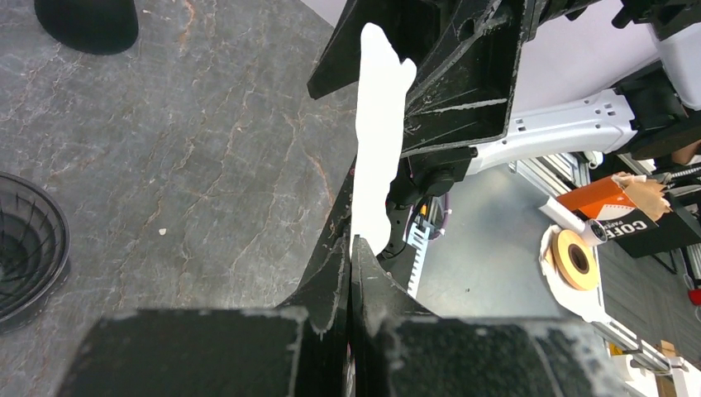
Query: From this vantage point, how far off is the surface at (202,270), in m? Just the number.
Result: 0.355
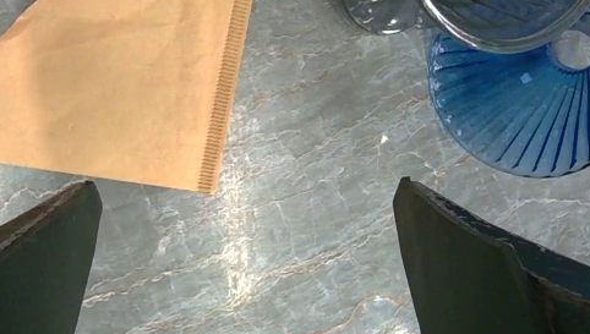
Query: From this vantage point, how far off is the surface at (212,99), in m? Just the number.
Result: 0.243
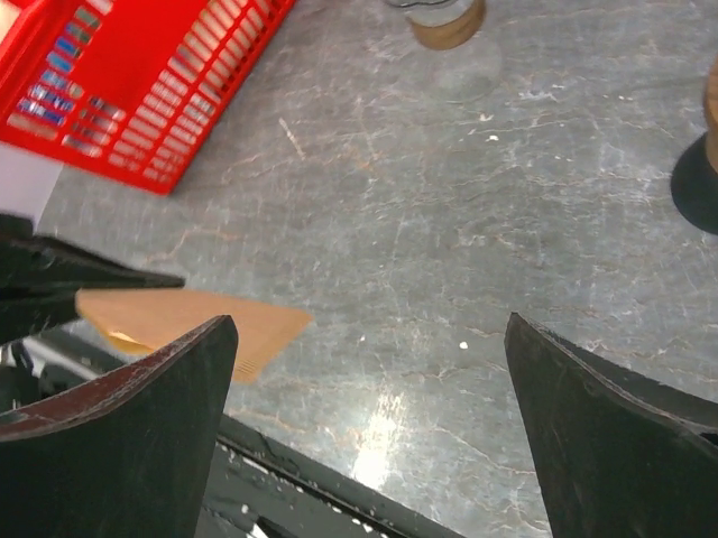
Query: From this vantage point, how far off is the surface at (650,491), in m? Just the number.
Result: 0.071
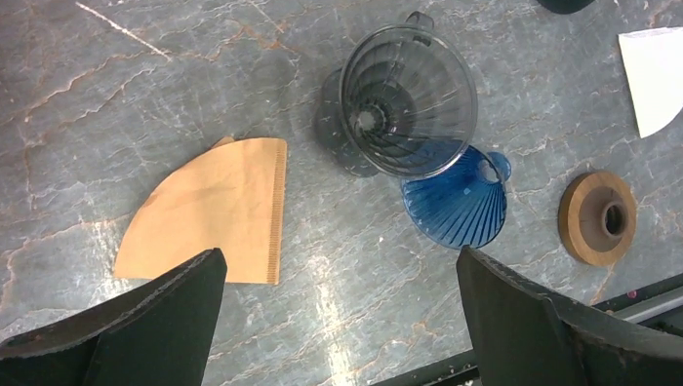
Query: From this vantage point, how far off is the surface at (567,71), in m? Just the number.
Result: 0.440
